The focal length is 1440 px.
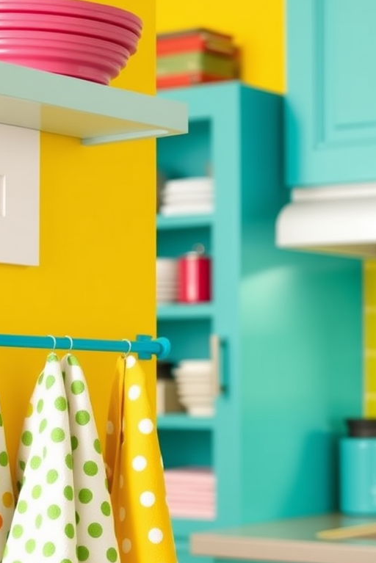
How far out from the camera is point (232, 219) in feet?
10.6

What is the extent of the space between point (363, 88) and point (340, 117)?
8 centimetres

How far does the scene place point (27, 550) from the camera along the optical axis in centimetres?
141

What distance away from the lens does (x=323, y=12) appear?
130 inches

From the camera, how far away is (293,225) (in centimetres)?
326

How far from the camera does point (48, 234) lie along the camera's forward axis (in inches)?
64.2

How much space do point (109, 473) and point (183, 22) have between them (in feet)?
8.09

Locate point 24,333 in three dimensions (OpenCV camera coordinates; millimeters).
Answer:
(-180, 57, 1588)

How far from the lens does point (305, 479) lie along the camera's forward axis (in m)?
3.40

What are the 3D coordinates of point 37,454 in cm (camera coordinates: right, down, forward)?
(-15, 18, 145)

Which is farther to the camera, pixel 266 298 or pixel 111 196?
pixel 266 298

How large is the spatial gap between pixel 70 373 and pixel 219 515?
178cm

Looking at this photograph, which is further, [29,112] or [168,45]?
[168,45]

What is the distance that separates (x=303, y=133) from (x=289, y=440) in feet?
2.34

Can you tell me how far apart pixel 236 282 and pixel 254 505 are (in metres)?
0.50

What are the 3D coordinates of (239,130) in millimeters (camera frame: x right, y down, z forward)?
(115, -335, 3228)

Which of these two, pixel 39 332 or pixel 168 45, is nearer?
pixel 39 332

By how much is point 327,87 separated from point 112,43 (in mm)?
1840

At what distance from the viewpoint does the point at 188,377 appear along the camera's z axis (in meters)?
3.40

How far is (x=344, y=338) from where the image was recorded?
3.57 meters

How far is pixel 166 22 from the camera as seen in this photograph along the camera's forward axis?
3931 millimetres
